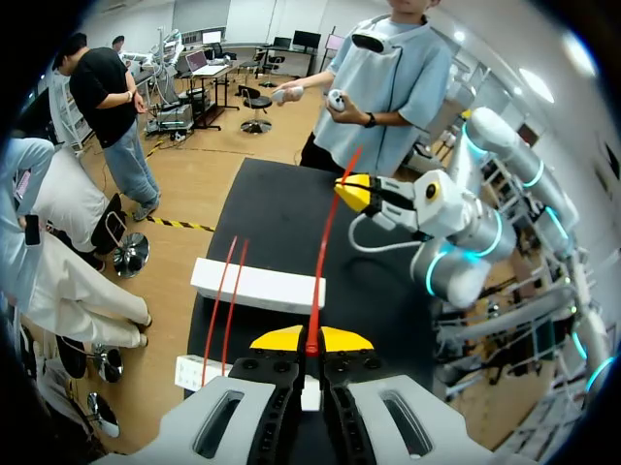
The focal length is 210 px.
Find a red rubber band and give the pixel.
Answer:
(322, 252)

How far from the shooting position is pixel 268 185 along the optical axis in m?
0.671

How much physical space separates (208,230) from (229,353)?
1.182 m

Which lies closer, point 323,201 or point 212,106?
point 323,201

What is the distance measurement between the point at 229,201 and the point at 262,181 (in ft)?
0.459

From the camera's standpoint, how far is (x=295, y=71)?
319.9 cm

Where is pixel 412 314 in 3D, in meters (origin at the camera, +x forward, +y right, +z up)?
(0.552, 0.299, -0.231)

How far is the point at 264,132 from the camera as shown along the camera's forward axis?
2.096 m

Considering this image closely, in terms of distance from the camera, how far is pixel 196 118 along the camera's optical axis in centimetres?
186.6

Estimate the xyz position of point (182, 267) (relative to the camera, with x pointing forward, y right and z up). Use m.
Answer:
(1.188, -0.904, -0.196)

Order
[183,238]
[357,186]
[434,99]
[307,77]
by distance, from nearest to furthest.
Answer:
1. [357,186]
2. [434,99]
3. [183,238]
4. [307,77]

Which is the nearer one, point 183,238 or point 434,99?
point 434,99

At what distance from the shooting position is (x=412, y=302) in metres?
0.573

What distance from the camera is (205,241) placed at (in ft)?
4.325

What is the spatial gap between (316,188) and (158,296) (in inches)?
48.80

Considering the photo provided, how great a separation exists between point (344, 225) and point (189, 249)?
3.796 ft

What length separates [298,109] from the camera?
2542mm

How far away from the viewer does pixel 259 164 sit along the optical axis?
0.714 meters
